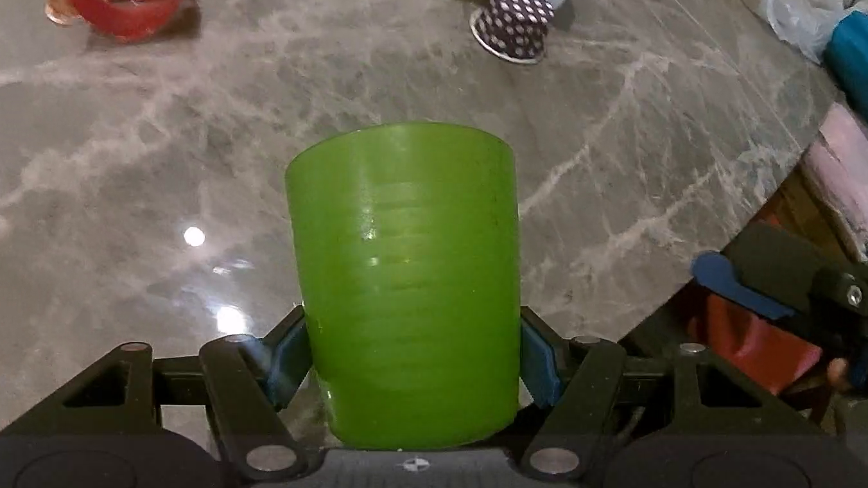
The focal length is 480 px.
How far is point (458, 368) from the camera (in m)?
0.112
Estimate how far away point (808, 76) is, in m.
0.411
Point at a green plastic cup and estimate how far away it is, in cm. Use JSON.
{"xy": [402, 216], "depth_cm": 11.2}
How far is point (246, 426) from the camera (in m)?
0.067
